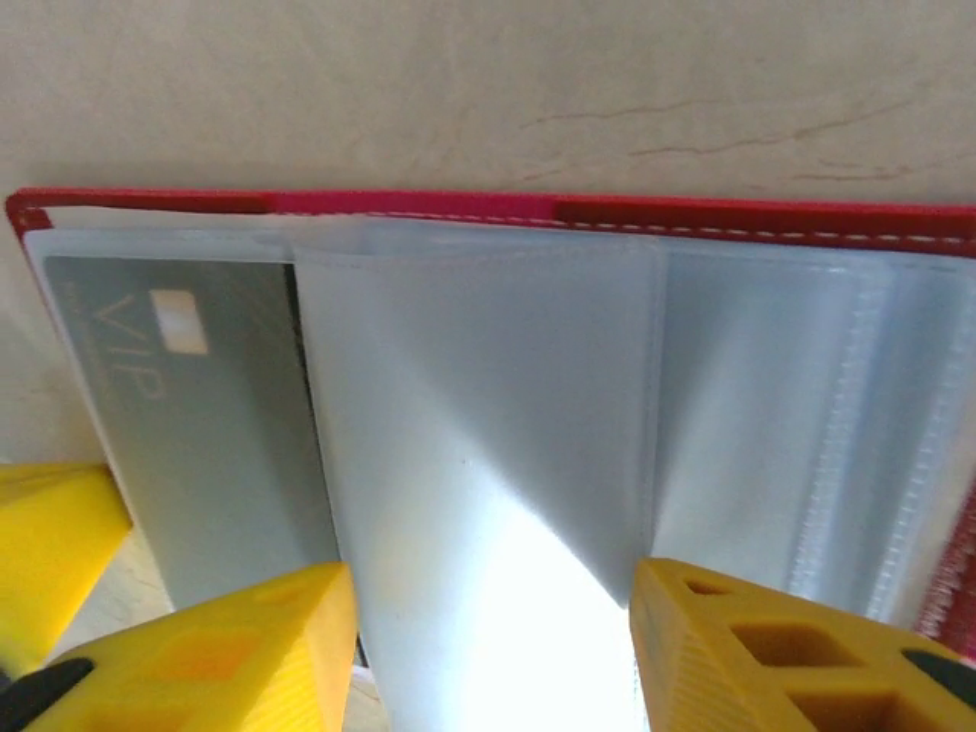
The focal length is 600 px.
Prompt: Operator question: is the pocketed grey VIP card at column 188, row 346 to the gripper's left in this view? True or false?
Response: true

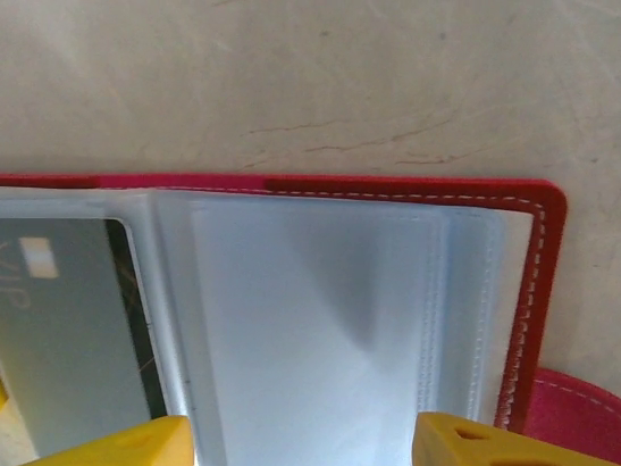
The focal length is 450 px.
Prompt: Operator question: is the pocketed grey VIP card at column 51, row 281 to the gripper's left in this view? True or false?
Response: true

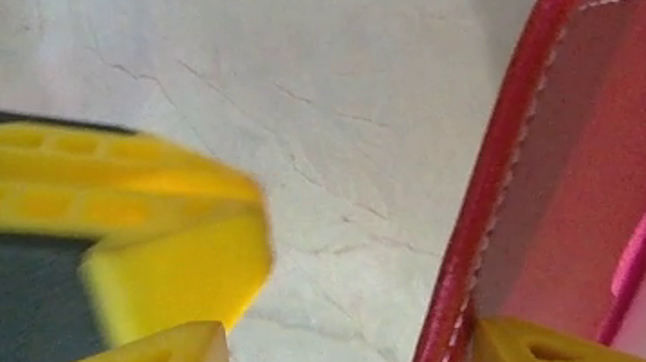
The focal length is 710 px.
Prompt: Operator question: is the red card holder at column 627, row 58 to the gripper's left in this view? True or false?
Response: false

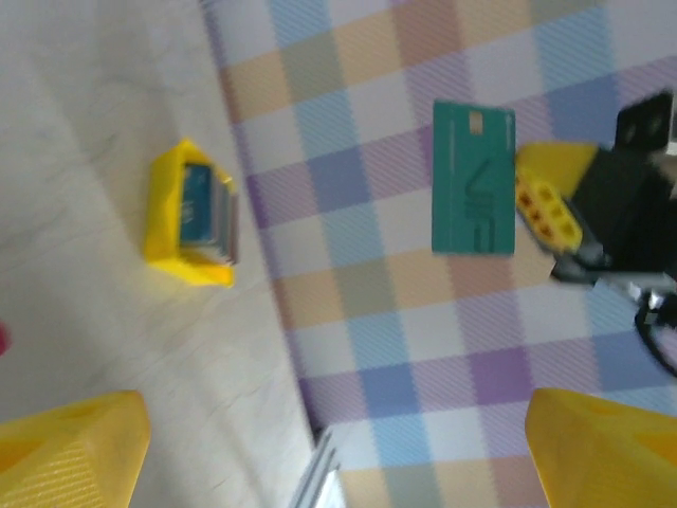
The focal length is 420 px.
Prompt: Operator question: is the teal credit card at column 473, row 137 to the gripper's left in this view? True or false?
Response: false

